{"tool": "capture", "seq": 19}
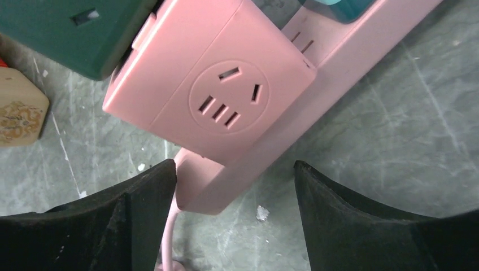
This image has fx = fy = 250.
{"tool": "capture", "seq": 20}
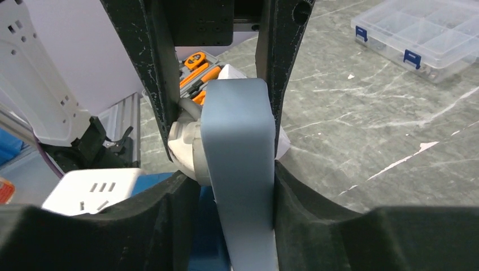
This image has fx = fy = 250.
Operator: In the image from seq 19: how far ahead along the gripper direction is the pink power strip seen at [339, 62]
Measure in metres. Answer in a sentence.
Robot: In the gripper's forward direction, the gap from the tips to the pink power strip seen at [339, 62] measures 0.012 metres.
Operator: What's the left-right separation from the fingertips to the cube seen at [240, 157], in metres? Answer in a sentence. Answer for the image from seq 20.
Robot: The lateral move that lines the hand up with the cube seen at [240, 157] is 0.004 metres to the right.
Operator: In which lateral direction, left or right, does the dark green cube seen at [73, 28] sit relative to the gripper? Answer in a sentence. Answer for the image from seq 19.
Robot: Horizontally, the dark green cube seen at [73, 28] is offset from the gripper to the left.
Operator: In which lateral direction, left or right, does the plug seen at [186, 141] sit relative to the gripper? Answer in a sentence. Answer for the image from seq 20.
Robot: Compared with the jaws, the plug seen at [186, 141] is off to the left.
